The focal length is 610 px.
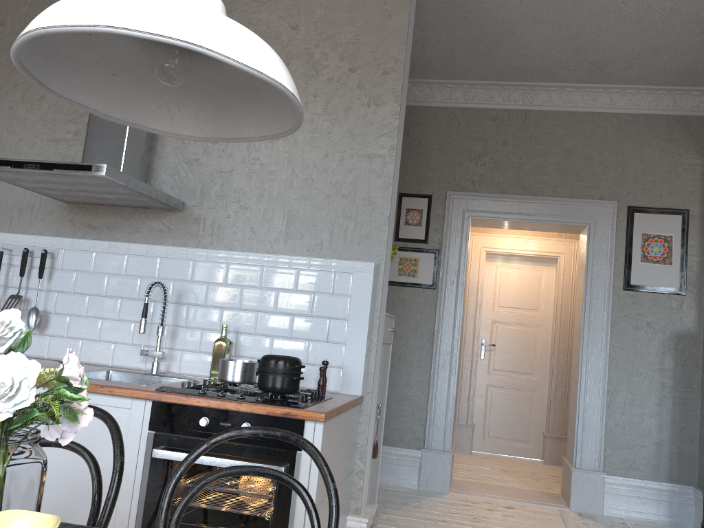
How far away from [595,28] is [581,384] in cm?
259

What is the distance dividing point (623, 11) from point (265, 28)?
2.21 meters

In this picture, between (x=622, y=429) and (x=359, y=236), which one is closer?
(x=359, y=236)

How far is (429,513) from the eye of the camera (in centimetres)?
411

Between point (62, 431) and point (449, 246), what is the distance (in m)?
4.12

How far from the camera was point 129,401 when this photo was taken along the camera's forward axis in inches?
94.9

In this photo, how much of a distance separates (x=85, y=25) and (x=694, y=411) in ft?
16.2

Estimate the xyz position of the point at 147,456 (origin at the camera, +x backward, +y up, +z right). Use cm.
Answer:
(-236, -74, -89)

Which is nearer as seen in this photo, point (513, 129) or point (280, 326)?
point (280, 326)

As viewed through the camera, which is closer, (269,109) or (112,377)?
(269,109)

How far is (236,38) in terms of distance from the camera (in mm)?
726

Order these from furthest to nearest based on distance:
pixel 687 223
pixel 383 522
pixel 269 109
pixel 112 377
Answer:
pixel 687 223, pixel 383 522, pixel 112 377, pixel 269 109

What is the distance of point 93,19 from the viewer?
26.2 inches

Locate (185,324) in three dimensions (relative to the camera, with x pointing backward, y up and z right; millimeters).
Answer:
(-3167, -316, -1000)

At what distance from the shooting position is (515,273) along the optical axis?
22.5 feet

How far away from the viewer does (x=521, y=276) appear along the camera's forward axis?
685 centimetres

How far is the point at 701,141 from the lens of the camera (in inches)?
190

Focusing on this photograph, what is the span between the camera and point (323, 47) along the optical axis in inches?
130

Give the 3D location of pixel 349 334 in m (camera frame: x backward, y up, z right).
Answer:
(-3.02, -0.35, -0.14)

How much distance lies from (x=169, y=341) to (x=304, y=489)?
6.69ft

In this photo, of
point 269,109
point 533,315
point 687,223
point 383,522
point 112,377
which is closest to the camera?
point 269,109

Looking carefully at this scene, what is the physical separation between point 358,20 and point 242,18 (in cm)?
66

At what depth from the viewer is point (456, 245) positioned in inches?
197
